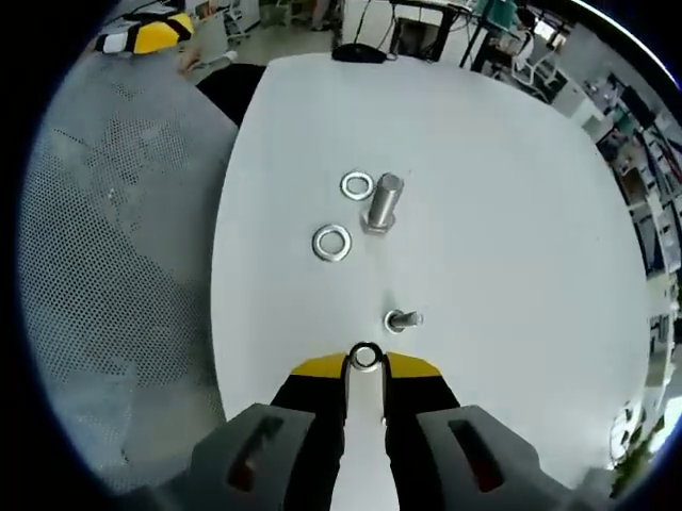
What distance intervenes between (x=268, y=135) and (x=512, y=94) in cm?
61.8

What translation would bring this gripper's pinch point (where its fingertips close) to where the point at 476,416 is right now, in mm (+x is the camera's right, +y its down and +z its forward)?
(26, -6, -79)

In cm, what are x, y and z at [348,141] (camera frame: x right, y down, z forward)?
(-0.9, -14.1, 25.1)

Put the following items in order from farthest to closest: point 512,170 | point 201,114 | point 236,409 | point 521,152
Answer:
point 521,152
point 512,170
point 201,114
point 236,409

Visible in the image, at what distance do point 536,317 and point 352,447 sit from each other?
0.25 metres

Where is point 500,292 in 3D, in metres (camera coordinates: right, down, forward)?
(0.156, 0.039, 0.207)

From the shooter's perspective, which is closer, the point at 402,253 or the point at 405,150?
the point at 402,253

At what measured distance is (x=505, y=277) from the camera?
21.3cm

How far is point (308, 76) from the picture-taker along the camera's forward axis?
30.4 cm

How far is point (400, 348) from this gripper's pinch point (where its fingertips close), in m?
0.07

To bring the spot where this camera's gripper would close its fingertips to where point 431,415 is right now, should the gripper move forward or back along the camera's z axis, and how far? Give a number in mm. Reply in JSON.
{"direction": "back", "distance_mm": 71}

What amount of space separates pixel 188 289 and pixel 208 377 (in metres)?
0.10

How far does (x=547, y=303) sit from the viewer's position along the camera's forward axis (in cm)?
20.7

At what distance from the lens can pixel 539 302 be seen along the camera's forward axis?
207 millimetres

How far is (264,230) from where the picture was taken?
20.8cm

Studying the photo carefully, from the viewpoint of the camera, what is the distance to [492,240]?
225mm

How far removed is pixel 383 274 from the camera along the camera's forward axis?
0.20 metres

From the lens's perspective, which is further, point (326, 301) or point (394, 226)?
point (394, 226)

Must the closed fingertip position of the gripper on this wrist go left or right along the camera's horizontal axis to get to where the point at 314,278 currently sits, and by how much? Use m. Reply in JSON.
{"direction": "left", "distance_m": 0.048}

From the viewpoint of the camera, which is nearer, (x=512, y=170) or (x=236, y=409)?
(x=236, y=409)

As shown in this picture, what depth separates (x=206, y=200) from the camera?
0.23m

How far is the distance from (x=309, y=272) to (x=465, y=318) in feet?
0.51

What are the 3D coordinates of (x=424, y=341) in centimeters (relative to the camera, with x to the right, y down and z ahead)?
(6.2, 7.7, 18.7)

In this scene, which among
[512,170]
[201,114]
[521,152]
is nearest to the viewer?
[201,114]

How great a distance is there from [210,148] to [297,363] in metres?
0.28

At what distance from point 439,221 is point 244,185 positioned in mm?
218

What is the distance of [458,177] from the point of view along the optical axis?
0.812ft
